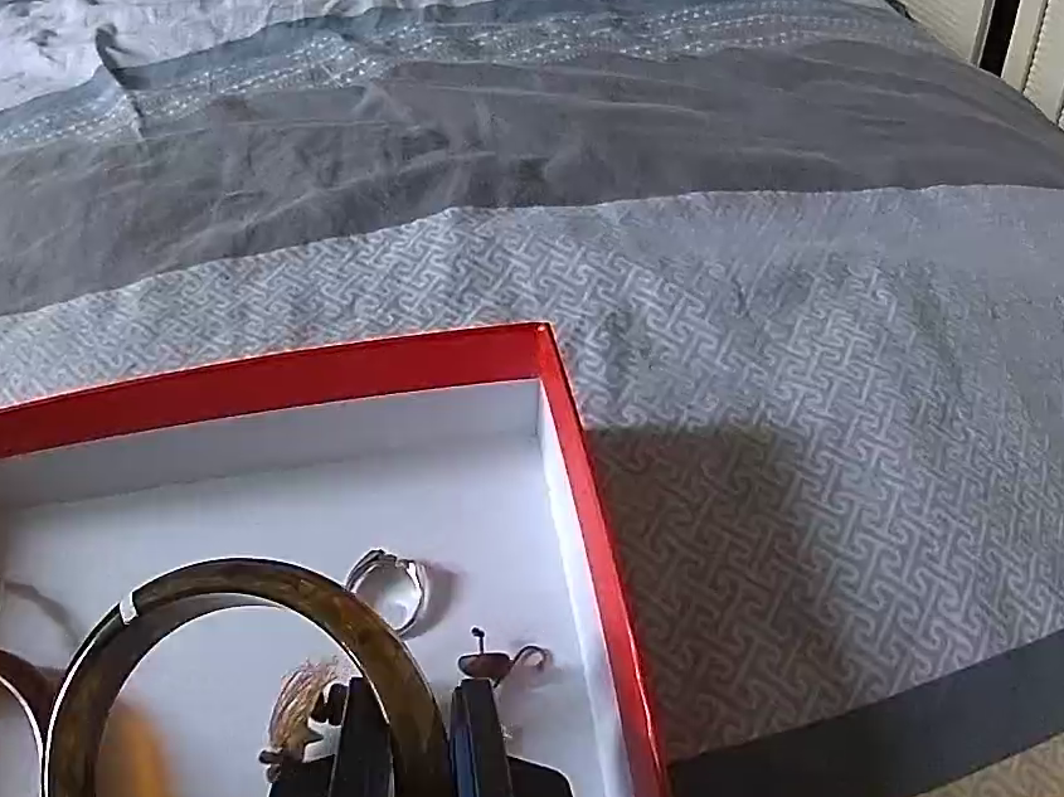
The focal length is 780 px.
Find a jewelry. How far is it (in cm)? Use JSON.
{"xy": [384, 579], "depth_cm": 17.6}
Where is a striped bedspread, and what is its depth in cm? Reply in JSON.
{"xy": [1020, 631], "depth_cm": 14.2}
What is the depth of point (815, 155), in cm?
26.0
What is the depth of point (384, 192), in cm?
25.7
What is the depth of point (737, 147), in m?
0.264
